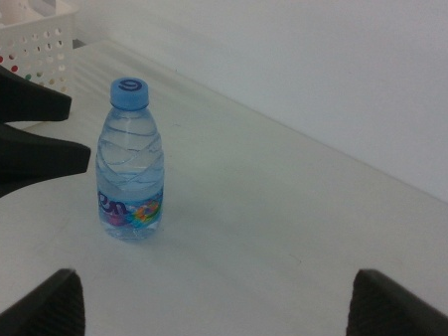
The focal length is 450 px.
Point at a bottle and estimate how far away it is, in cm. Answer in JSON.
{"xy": [130, 165], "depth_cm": 39.6}
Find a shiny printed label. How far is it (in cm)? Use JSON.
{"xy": [134, 214], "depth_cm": 42.7}
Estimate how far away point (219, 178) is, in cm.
55.6
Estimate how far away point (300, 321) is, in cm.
40.2
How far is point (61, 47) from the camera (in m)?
0.570
